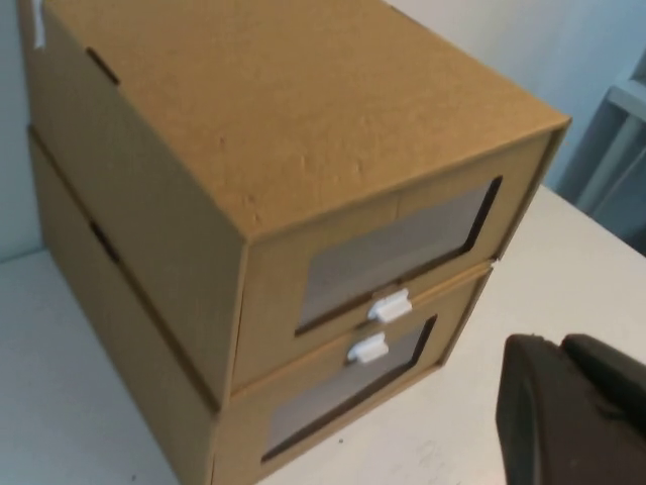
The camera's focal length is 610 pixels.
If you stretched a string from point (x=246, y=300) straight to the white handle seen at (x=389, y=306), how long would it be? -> about 0.127 metres
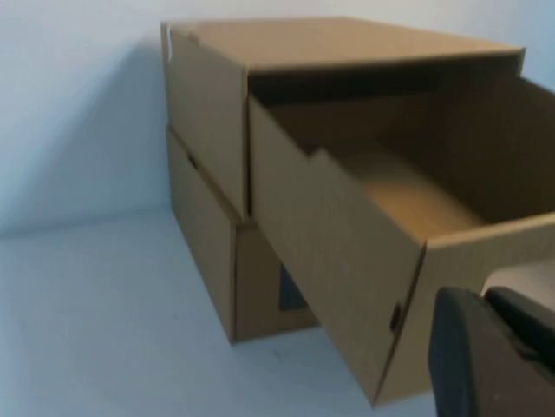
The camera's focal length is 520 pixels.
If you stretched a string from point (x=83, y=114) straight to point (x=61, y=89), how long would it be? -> about 0.036 metres
